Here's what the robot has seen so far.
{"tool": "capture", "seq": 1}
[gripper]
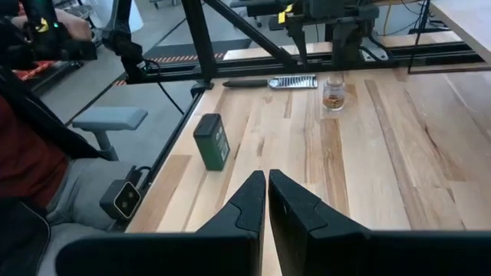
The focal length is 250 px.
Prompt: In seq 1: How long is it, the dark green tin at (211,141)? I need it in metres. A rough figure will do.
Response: 0.10

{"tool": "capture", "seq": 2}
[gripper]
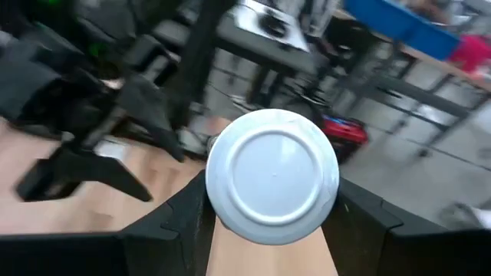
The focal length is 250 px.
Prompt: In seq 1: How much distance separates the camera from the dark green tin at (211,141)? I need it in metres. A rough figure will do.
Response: 0.39

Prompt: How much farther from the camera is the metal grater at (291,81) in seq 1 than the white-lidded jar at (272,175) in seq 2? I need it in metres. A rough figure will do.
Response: 0.53

